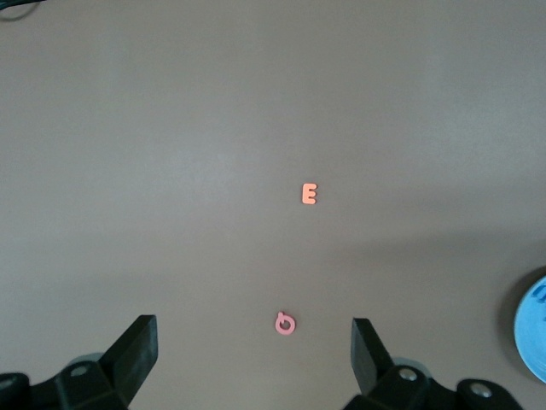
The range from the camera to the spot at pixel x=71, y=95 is 0.565 m.
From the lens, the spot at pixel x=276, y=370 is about 0.562 m away.
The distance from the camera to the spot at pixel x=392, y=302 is 0.530 m.
